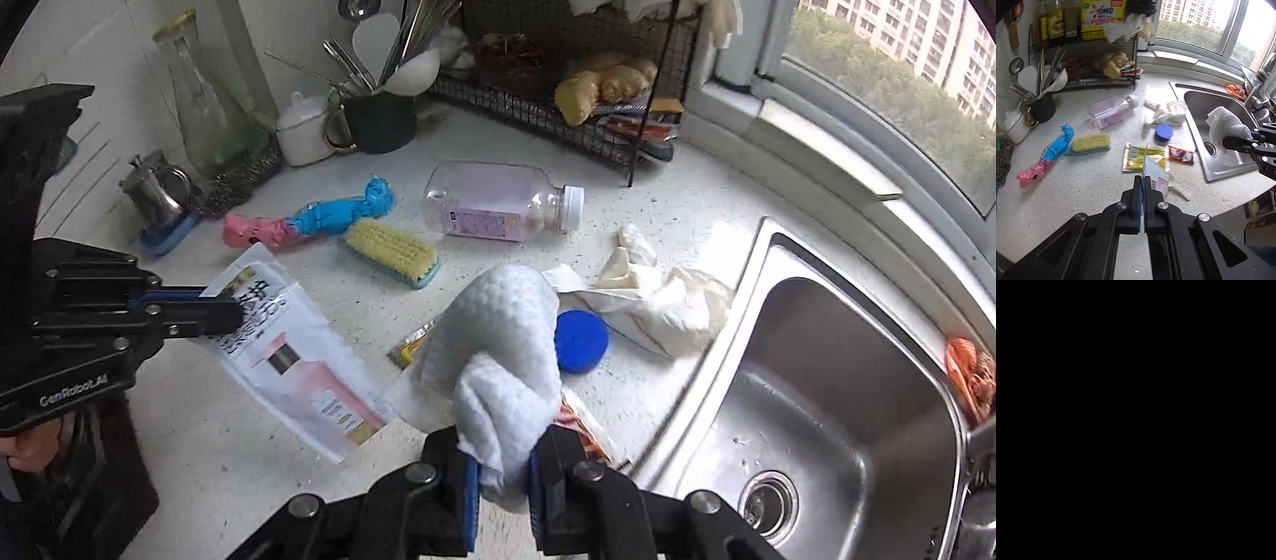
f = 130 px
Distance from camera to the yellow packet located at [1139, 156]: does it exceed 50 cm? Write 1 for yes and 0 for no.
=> 0
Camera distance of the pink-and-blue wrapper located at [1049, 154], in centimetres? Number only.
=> 25.2
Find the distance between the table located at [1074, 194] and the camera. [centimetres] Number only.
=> 23.8
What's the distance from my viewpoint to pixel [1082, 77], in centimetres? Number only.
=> 39.7
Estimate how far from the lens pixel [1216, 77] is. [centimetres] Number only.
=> 54.2
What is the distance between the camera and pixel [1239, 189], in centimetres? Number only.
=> 26.3
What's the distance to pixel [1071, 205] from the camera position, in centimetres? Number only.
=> 22.3
